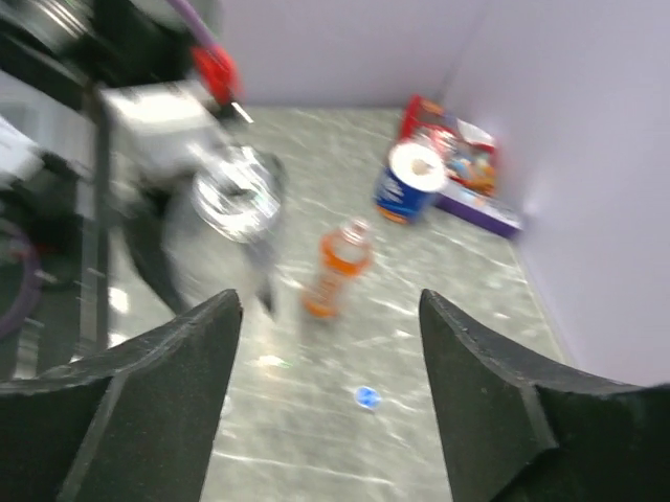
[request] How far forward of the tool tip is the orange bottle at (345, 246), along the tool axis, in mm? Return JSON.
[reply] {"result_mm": 231}
